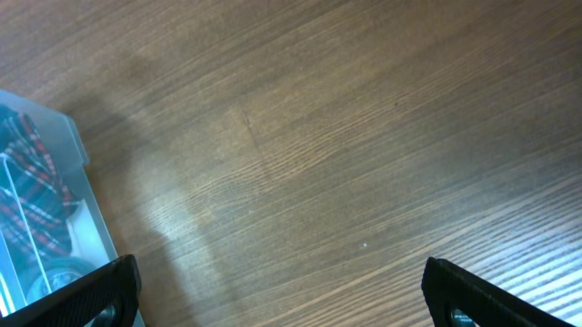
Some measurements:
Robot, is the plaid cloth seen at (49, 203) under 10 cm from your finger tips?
No
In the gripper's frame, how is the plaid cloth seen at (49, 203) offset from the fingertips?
Left by 22.9 cm, then down by 8.0 cm, then forward by 16.3 cm
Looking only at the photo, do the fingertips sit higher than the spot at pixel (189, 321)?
Yes
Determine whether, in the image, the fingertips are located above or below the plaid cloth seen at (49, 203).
Below
